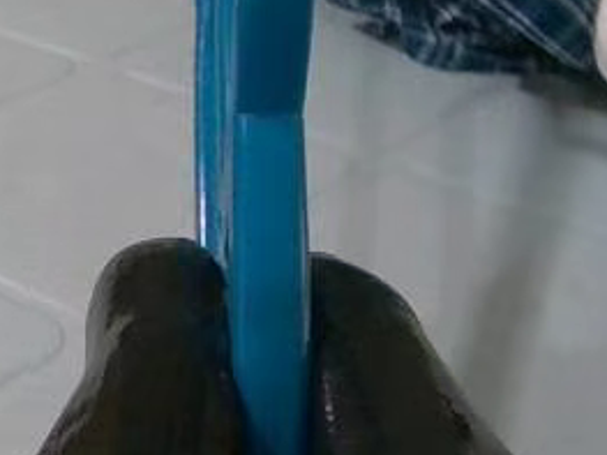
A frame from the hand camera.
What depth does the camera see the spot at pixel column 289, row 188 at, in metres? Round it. Roughly 0.08m.
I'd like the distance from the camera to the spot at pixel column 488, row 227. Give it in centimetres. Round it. Roughly 27cm.
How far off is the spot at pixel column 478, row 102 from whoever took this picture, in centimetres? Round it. Roughly 34cm.
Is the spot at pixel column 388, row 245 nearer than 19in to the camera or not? Yes.
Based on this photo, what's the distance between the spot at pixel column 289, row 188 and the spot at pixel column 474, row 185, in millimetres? Roughly 221mm.
